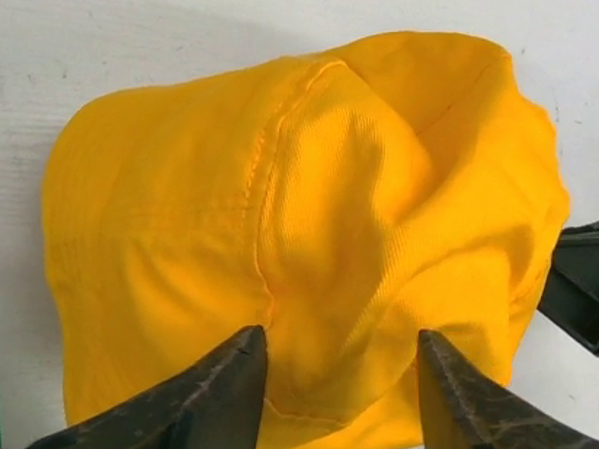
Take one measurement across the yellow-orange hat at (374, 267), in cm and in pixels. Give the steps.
Physical size ≈ 20.8 cm
Endpoints: (64, 335), (560, 227)
Apparent size = √((560 - 64)² + (335 - 227)²) = 508 px
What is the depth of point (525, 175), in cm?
19.6
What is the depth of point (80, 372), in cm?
24.5
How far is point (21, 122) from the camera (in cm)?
32.1
